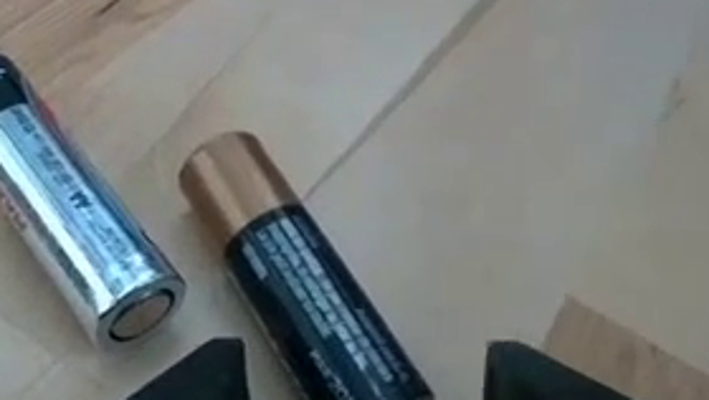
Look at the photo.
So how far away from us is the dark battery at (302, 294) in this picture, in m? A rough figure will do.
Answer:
roughly 0.11 m
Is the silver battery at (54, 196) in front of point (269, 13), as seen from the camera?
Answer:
yes
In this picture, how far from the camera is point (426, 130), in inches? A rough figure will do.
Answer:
roughly 6 in
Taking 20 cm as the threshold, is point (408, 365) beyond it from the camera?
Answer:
no
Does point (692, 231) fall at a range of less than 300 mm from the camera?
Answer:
yes
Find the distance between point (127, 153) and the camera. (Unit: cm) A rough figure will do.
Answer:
roughly 13 cm
